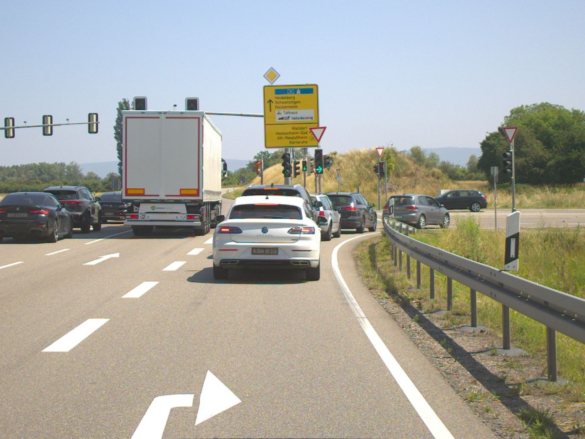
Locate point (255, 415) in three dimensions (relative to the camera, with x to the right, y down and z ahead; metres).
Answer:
(-0.25, 1.33, 8.58)

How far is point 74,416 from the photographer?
8.44 meters

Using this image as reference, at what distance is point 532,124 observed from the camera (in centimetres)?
5475

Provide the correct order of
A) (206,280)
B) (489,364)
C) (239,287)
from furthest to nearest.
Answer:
(206,280)
(239,287)
(489,364)

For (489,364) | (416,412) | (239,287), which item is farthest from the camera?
(239,287)

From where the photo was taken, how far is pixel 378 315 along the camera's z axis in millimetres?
15424

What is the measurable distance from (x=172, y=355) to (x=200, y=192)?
2762 centimetres

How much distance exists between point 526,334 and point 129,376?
194 inches

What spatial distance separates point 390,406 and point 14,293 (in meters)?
10.3

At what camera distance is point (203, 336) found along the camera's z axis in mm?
13012

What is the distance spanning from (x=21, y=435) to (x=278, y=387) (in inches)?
104

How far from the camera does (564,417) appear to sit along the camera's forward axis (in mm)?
8764

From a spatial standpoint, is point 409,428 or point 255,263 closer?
point 409,428

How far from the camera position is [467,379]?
1049cm

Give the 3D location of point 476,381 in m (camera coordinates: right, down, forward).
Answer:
(1.53, 1.33, 10.42)

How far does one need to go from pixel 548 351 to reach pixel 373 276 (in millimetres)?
10329

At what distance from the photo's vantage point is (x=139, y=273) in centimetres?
2266

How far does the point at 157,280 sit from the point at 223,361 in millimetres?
9635

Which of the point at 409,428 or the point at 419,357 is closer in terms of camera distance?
the point at 409,428

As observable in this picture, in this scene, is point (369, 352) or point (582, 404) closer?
point (582, 404)

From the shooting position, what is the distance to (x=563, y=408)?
912 cm

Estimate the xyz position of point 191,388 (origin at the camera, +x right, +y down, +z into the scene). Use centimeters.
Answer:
(-78, 130, 968)

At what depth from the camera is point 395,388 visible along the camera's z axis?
9.81 m
